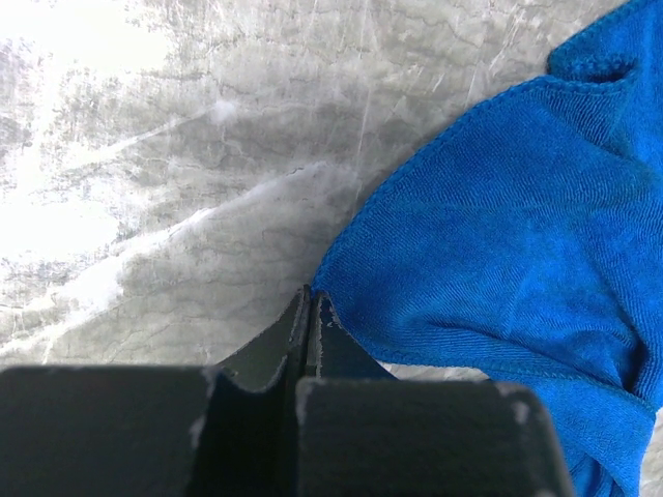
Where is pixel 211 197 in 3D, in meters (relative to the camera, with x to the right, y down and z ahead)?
(-0.038, -0.017, 0.131)

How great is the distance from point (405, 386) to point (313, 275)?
0.120 meters

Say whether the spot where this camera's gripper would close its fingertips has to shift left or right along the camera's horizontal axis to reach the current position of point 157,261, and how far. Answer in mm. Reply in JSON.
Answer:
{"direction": "left", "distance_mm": 50}

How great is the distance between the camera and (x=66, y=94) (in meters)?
0.109

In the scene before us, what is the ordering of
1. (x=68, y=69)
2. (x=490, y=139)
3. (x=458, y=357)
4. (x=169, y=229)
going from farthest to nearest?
(x=458, y=357) > (x=490, y=139) > (x=169, y=229) > (x=68, y=69)

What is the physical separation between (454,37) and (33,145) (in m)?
0.135

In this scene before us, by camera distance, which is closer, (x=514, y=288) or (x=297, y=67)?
(x=297, y=67)

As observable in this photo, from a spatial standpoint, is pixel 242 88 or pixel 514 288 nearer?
pixel 242 88

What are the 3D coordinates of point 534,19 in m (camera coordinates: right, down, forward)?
(0.073, -0.084, 0.144)

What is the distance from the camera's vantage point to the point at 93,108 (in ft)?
0.369

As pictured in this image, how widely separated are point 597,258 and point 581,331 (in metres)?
0.039

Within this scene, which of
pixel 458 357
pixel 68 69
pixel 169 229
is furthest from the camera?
pixel 458 357

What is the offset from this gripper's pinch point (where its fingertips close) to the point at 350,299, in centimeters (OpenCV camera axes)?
(1.4, 0.1, 0.8)

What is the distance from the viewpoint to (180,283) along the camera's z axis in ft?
0.449

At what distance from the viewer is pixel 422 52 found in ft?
0.446

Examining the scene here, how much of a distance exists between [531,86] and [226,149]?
0.112 metres

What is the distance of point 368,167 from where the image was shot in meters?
0.144

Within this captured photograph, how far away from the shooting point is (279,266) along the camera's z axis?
0.146m

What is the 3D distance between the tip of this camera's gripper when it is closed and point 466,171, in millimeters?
74

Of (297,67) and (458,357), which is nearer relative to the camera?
(297,67)

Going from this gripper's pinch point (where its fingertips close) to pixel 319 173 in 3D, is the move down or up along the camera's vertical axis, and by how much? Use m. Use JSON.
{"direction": "up", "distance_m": 0.044}

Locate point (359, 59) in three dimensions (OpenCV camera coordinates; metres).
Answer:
(0.010, -0.062, 0.130)

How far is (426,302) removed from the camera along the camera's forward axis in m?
0.165

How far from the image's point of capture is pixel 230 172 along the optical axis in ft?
0.426

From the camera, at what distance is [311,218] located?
14.4cm

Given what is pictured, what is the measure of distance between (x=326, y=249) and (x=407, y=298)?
0.130ft
